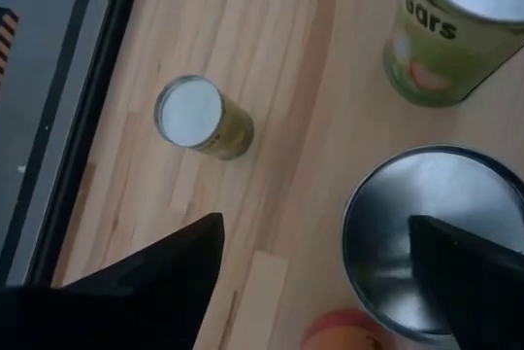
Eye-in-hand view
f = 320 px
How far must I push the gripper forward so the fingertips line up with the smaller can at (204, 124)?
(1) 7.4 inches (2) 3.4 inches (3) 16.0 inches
(1)
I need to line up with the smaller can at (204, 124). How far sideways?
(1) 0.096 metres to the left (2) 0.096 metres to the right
(1)
